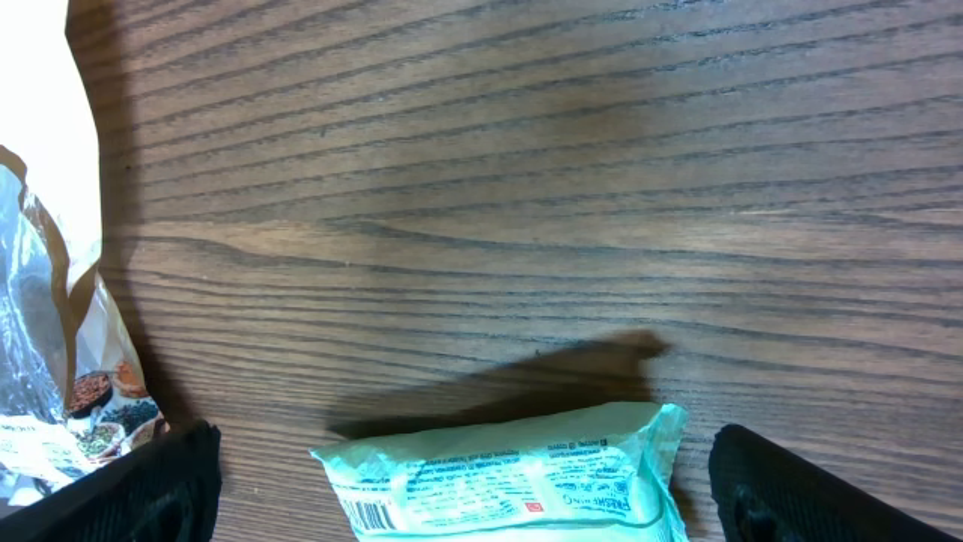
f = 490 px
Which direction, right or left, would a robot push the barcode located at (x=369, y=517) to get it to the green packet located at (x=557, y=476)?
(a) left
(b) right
(b)
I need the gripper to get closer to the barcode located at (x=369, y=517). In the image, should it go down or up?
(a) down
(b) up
(a)
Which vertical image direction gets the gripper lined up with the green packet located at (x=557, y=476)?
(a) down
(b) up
(a)
